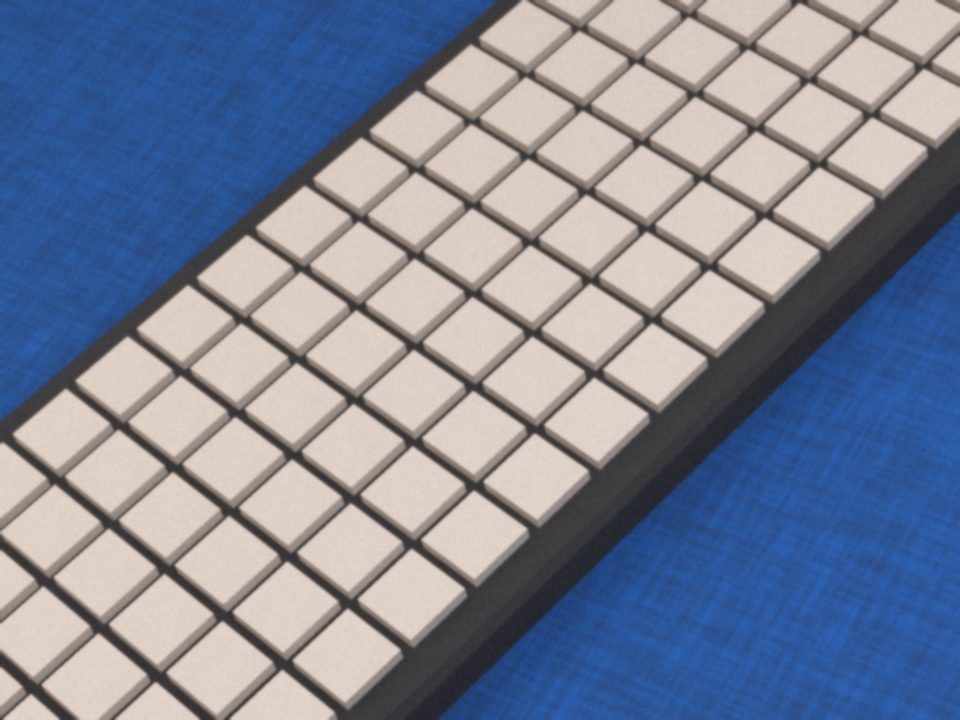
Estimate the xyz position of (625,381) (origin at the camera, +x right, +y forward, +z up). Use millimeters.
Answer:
(32, 573, -5)

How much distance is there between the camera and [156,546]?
567 mm

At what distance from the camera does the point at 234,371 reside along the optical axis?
59.4 centimetres

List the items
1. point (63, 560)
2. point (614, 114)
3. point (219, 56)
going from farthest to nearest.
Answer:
point (219, 56) → point (614, 114) → point (63, 560)

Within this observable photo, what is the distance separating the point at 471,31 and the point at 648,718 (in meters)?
0.195

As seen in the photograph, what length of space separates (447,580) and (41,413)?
10.9cm

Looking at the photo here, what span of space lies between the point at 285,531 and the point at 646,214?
11.3 cm

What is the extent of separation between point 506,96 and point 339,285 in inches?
2.61

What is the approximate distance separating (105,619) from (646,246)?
5.79 inches

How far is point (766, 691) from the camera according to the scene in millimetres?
539

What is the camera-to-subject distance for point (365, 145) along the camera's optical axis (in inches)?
24.82

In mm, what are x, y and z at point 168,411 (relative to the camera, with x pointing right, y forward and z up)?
(-70, 590, -12)

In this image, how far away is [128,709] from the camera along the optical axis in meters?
0.542

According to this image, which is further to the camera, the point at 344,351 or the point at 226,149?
the point at 226,149

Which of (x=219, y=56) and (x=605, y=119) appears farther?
(x=219, y=56)

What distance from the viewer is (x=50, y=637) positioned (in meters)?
0.557

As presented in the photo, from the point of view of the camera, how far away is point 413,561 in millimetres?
553

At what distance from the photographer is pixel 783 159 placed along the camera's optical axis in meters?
0.605

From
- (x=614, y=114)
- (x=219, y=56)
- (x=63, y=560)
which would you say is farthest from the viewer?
(x=219, y=56)

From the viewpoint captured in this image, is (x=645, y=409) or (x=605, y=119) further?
(x=605, y=119)

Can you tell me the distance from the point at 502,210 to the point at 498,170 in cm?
1.3

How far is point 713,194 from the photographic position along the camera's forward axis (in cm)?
60.2

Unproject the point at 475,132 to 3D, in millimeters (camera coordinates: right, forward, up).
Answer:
(-1, 627, 54)
